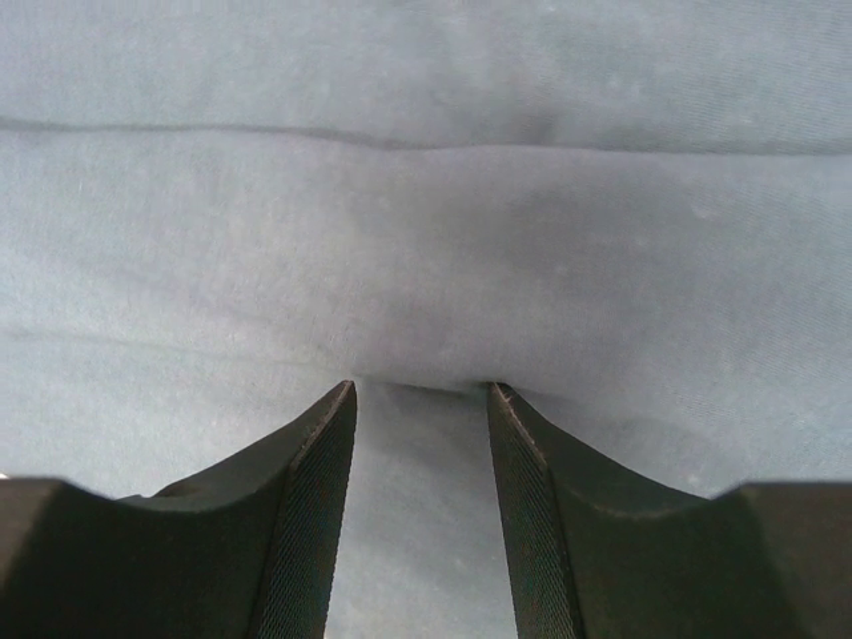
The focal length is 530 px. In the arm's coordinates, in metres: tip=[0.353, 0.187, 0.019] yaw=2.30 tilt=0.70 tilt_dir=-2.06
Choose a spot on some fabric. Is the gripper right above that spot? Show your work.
Fabric: pixel (578, 203)
Spot straight below the gripper: (431, 381)
Gap right in the picture ≈ 0.039 m
Gap up in the picture ≈ 0.053 m
Picture right, in the arm's axes = (cos(yaw), sin(yaw)) = (cos(2.30), sin(2.30)) = (-0.666, 0.746)
Picture up, in the arm's axes = (-sin(yaw), cos(yaw)) = (-0.746, -0.666)
Move = gap right * picture right + gap up * picture up = 0.039 * (-0.666, 0.746) + 0.053 * (-0.746, -0.666) = (-0.066, -0.006) m
New position = tip + move = (0.353, 0.187) + (-0.066, -0.006) = (0.287, 0.181) m
Length of the move = sqrt((-0.066)^2 + (-0.006)^2) = 0.066 m
Lined up (within 0.02 m)? 0.066 >= 0.02, so no
